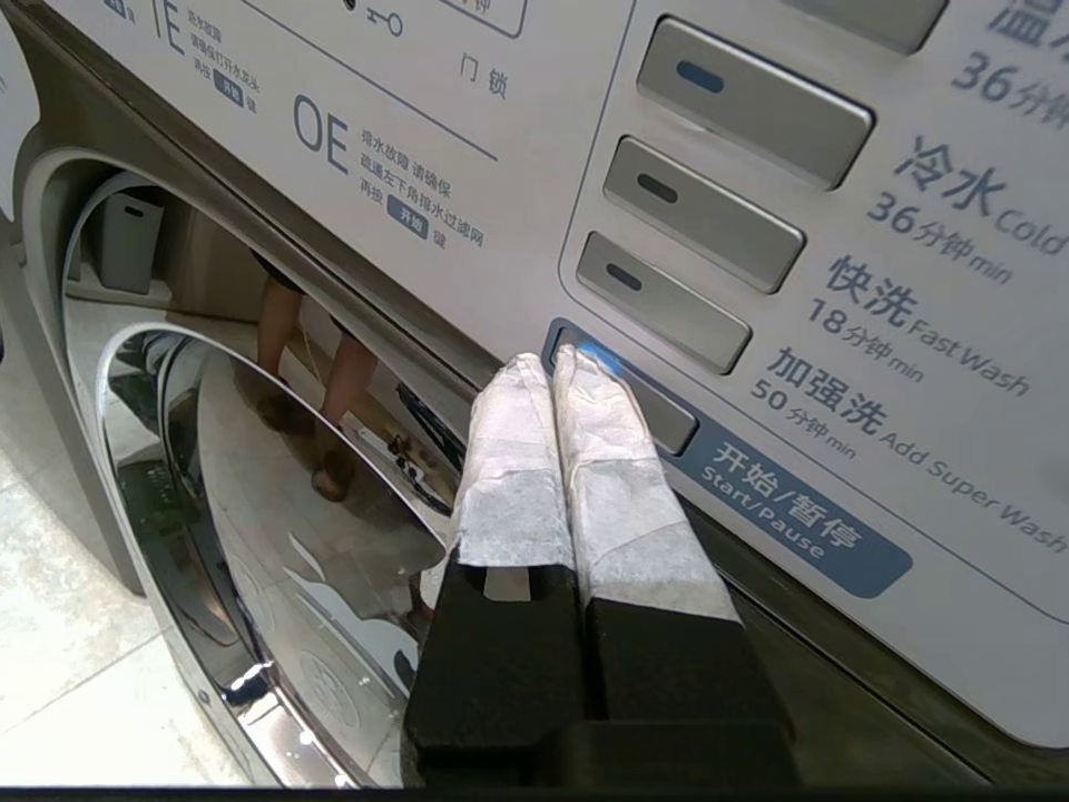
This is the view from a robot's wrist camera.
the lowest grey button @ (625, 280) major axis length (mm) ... 29
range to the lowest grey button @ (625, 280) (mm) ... 115
